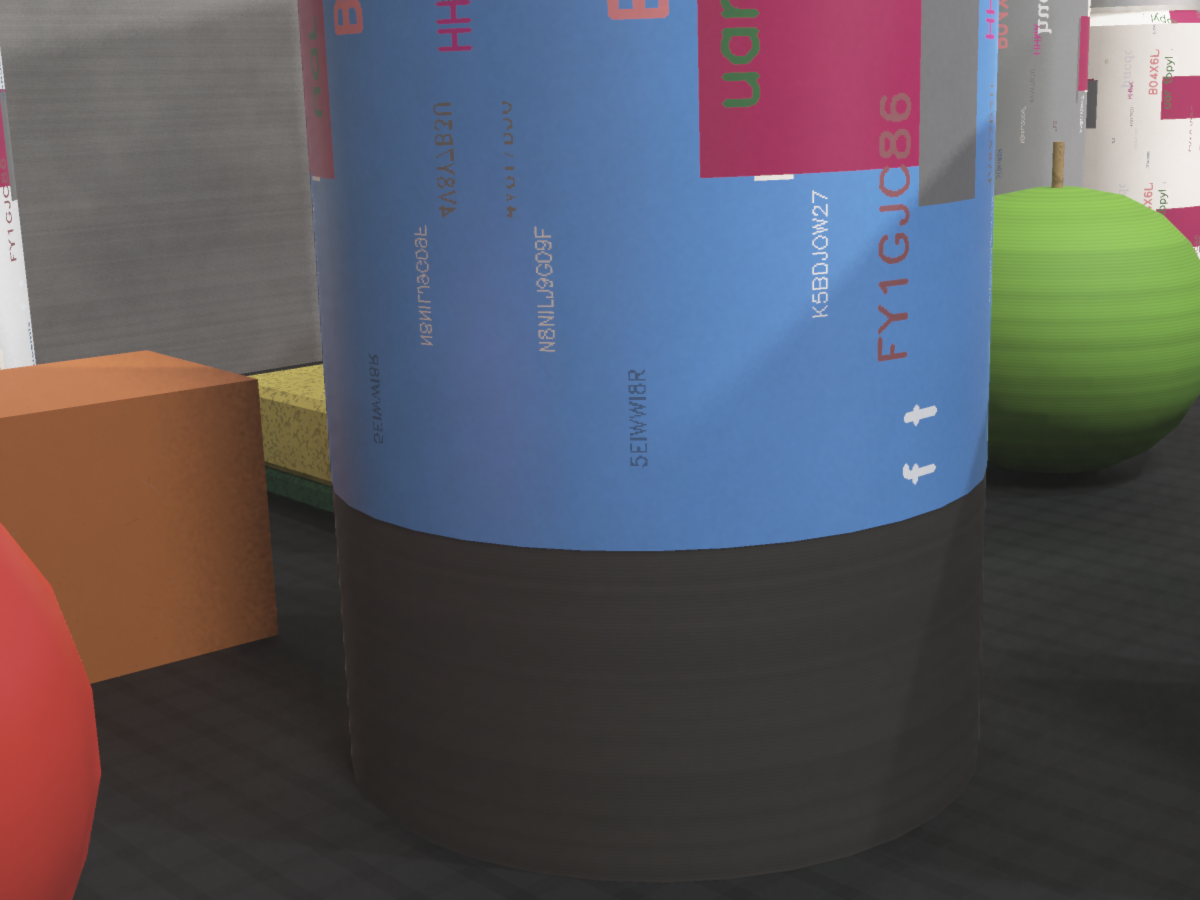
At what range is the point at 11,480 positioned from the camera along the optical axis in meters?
0.237

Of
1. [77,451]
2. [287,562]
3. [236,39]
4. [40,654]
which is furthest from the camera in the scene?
[236,39]

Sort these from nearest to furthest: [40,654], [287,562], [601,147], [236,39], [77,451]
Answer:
1. [40,654]
2. [601,147]
3. [77,451]
4. [287,562]
5. [236,39]

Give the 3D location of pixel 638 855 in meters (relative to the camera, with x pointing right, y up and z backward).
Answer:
(0.004, -0.047, -0.181)

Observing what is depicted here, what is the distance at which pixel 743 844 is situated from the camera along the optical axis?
0.596 feet

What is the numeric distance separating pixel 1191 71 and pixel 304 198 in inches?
14.20

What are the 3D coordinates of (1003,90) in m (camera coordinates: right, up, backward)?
(0.108, 0.096, -0.421)

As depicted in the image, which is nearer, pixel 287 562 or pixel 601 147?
pixel 601 147

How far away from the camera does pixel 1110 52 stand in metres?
0.610

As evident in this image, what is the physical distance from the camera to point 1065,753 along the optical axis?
21.3 cm

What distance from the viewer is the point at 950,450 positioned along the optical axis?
18.7cm

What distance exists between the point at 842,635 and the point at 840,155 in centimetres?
5.4

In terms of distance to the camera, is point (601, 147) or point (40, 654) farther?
point (601, 147)

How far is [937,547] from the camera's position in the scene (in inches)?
7.38

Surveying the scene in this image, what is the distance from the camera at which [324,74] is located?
0.183 metres

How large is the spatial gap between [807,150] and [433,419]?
0.168 ft

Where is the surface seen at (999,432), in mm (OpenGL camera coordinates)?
(87, 4, -343)

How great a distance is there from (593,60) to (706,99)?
12 millimetres

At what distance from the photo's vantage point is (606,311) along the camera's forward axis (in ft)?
0.549

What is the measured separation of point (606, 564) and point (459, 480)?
19 millimetres

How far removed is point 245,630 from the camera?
26.6 centimetres

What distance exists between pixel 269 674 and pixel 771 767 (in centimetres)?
10.2
